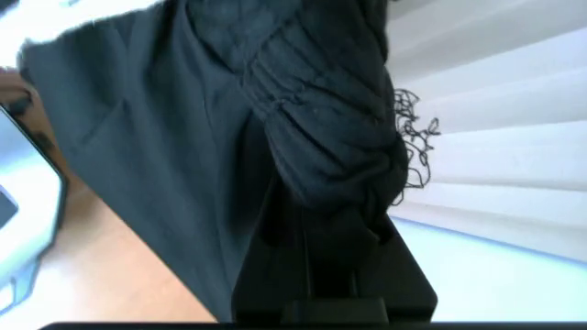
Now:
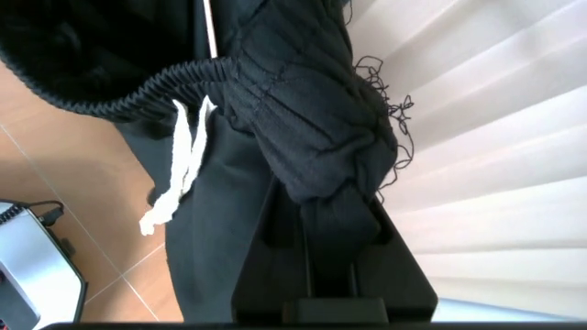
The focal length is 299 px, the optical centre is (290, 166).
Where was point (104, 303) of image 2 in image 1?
[89, 200]
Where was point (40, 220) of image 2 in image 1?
[7, 109]
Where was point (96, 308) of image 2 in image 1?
[81, 203]
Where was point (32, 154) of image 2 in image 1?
out of view
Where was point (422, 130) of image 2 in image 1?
[444, 48]
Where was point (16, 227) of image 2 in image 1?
out of view
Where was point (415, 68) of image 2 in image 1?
out of view
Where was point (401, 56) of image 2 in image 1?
out of view
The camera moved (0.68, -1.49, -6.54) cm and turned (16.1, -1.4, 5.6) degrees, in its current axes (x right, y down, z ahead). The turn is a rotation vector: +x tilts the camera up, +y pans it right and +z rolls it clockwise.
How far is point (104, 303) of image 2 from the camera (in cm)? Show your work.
Same point in image 1: (89, 200)
Lens distortion: small
Corrected for the turn = (89, 200) rotated by (-16.1, 1.4, -5.6) degrees = (92, 310)
Disparity in x = 92 − 104 = -12 px
Pixels from centre = 92 − 290 = -198 px
Depth = (focal length × move right − pixels from centre × move ahead) / disparity = (299 × 0.68 − (-198) × (-6.54)) / (-12) = (203.32 − 1294.92) / (-12) = -1091.6 / (-12) = 91.0 cm
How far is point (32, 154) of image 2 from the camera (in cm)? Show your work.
Same point in image 1: out of view, so can't triangulate
Estimated depth ≈ 92.4 cm
